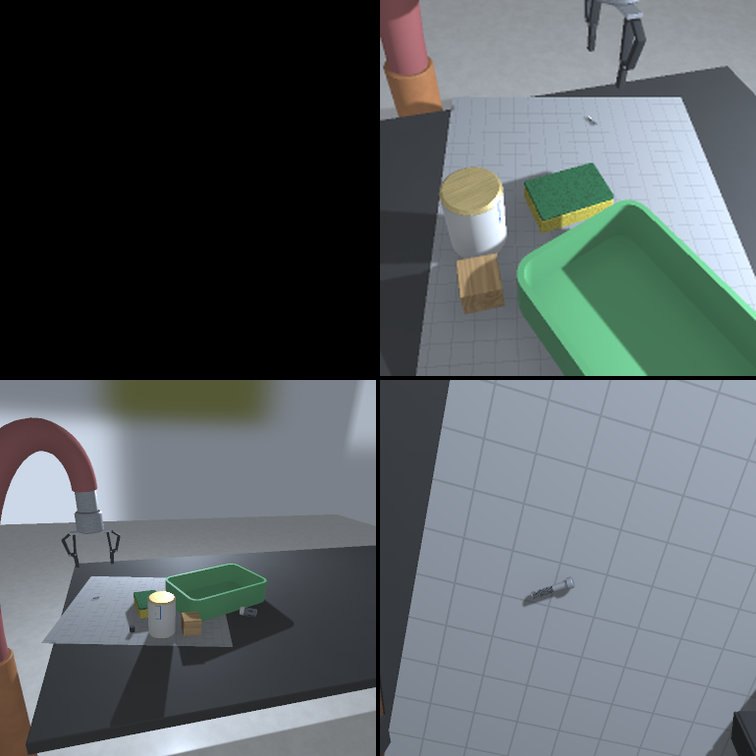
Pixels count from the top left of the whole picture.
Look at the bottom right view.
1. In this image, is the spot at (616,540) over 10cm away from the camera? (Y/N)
Y
